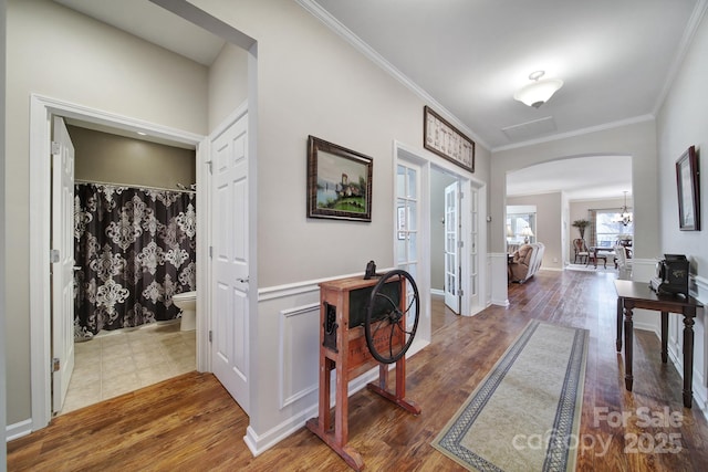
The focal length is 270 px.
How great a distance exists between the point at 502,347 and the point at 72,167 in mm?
4289

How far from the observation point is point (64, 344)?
198cm

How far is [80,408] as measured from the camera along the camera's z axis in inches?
71.8

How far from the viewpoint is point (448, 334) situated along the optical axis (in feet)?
10.4

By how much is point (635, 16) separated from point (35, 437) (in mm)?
4595

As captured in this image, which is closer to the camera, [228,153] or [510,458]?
[510,458]

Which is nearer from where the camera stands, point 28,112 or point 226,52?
point 28,112

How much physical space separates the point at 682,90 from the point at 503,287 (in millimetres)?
3005

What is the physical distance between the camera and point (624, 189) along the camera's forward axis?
8438 mm

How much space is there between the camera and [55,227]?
177 cm

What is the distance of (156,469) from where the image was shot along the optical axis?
4.46 ft

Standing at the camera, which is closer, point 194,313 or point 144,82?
point 144,82

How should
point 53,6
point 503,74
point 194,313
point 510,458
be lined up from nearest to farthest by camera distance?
point 510,458
point 53,6
point 503,74
point 194,313

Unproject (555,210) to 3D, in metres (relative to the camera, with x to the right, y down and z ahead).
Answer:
(6.45, -0.81, 8.61)

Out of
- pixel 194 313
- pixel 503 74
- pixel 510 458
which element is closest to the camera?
pixel 510 458

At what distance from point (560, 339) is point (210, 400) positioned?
3459 mm

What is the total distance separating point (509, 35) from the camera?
6.57ft

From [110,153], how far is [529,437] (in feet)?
15.7

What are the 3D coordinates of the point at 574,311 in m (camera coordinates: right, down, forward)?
(3.31, 1.13, 4.04)

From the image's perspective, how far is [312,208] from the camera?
1.71m

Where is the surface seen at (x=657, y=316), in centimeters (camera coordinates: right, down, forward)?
(363, 96, 321)

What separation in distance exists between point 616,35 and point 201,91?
329cm

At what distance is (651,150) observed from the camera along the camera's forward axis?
3.29 metres
